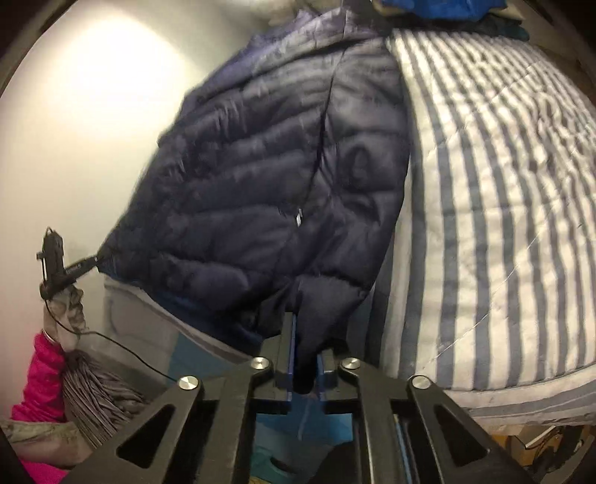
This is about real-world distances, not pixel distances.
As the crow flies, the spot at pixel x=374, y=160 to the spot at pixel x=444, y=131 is 8 cm.
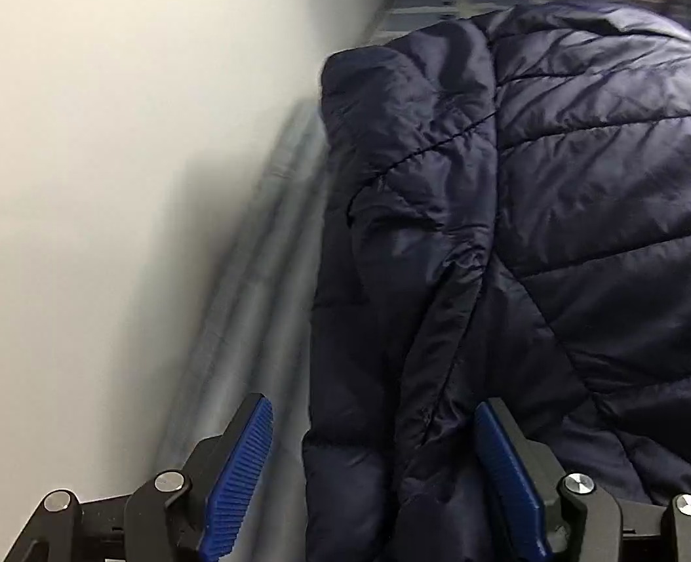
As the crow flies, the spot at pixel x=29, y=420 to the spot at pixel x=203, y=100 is 20 cm.
